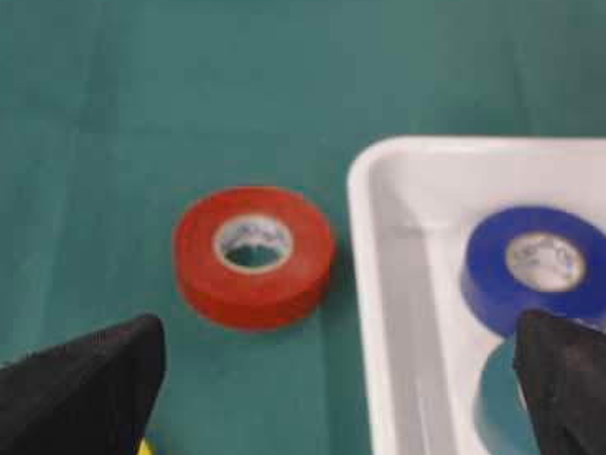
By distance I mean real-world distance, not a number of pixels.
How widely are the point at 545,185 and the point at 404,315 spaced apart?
0.329ft

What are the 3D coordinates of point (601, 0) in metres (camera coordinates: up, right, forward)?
(0.133, 0.175, 0.633)

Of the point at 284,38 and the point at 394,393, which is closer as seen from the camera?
the point at 394,393

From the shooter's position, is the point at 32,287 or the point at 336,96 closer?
the point at 32,287

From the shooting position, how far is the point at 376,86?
23.09 inches

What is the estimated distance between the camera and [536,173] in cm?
49.6

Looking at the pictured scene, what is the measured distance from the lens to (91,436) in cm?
12.6

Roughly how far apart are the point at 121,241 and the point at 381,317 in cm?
16.6

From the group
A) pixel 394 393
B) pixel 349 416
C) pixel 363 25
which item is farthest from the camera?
pixel 363 25

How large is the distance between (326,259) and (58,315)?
0.407 ft

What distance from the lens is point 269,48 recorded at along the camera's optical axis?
60.9 centimetres

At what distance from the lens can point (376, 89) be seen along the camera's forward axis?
1.917 ft

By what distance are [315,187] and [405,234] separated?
59 mm

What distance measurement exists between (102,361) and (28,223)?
41.4 centimetres

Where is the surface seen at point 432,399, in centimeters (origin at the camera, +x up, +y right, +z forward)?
(-7.2, 5.4, 44.0)

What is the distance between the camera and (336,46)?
1.997 feet

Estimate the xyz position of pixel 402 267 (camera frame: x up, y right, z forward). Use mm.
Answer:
(-18, 45, 481)

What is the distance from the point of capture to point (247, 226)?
1.620ft

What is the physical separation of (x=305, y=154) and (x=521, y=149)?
117 mm

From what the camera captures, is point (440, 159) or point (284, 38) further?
point (284, 38)

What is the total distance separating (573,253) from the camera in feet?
1.523

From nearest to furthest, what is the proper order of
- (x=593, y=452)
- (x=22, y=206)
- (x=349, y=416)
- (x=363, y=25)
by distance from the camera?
(x=593, y=452) → (x=349, y=416) → (x=22, y=206) → (x=363, y=25)

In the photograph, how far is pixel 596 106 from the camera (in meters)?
0.570
